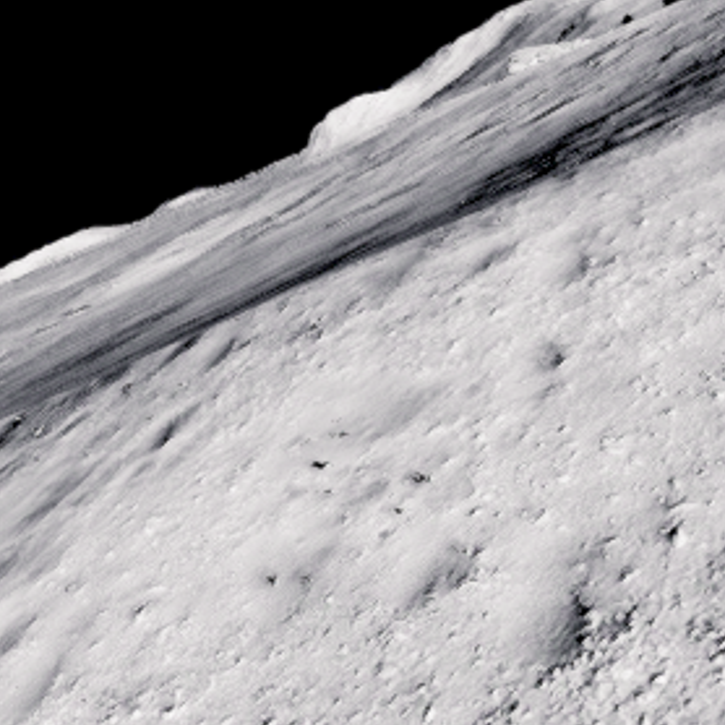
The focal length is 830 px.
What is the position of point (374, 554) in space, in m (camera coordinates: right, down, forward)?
(0.10, 1.40, 6.06)

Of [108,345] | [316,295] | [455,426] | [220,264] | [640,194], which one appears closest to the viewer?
[455,426]

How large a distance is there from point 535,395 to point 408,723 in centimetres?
296

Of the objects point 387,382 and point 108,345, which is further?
point 108,345

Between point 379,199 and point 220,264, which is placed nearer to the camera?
point 379,199

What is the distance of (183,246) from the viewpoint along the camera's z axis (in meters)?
28.2

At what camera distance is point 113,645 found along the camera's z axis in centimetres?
646

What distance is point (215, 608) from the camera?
631 centimetres

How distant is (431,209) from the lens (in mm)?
13897

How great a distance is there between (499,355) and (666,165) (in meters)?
3.69

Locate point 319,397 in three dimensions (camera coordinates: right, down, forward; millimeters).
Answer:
(-393, 341, 8044)

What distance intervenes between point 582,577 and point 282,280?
383 inches

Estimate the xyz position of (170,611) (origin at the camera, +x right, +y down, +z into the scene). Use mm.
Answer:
(-1460, 1921, 6491)

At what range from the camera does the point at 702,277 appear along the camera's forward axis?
7057mm

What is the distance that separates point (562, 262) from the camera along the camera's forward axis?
8.21 meters

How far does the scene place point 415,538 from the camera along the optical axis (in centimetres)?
598

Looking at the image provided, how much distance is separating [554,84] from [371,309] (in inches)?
690

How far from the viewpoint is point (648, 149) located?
10.1 m

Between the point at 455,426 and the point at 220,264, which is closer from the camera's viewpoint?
the point at 455,426

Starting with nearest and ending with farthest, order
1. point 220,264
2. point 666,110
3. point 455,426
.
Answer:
1. point 455,426
2. point 666,110
3. point 220,264

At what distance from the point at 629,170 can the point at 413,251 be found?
8.87ft

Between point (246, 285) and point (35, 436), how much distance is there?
5.71 m

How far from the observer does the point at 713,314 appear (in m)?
6.55
